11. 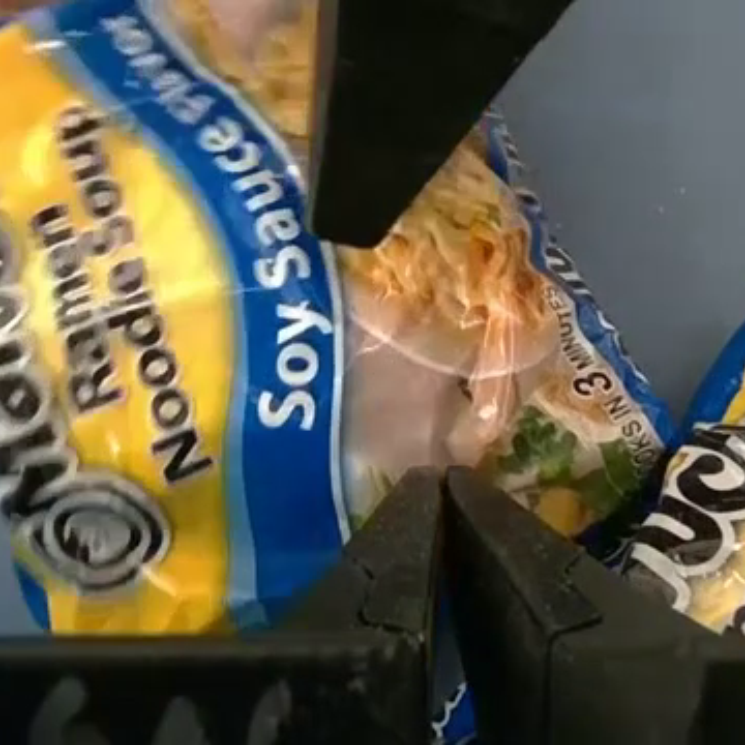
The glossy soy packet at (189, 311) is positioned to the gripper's left.
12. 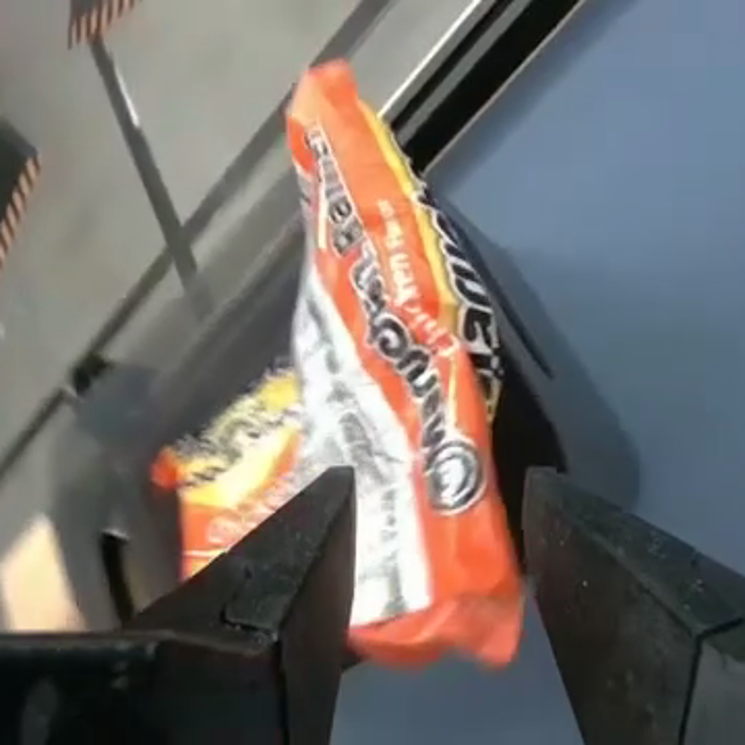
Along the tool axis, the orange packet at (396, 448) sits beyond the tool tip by 3.0 centimetres.
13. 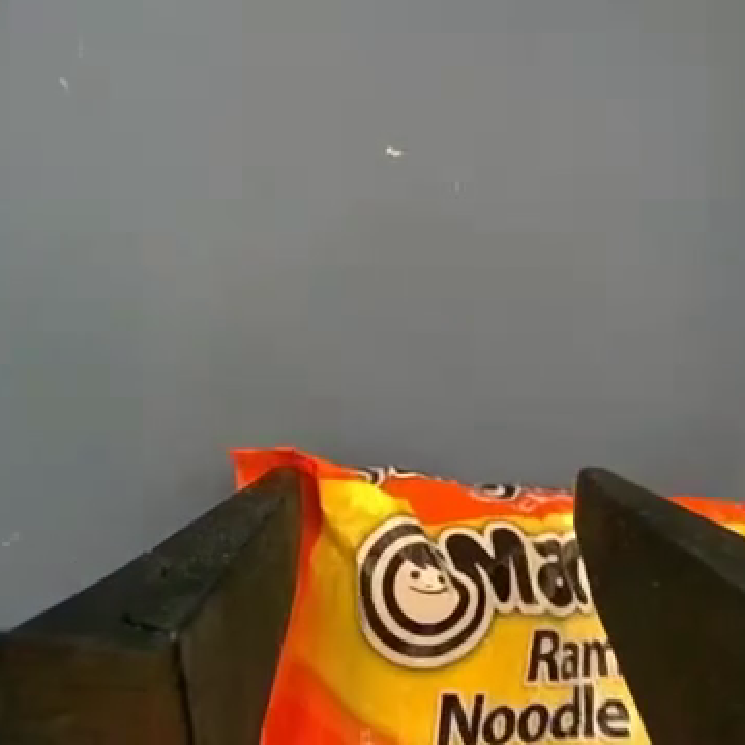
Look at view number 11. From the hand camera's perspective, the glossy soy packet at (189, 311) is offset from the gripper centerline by 3.2 centimetres up.
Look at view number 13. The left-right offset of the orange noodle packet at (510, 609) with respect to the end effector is 1.1 centimetres right.
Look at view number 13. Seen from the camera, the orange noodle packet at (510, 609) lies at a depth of 10.7 centimetres.
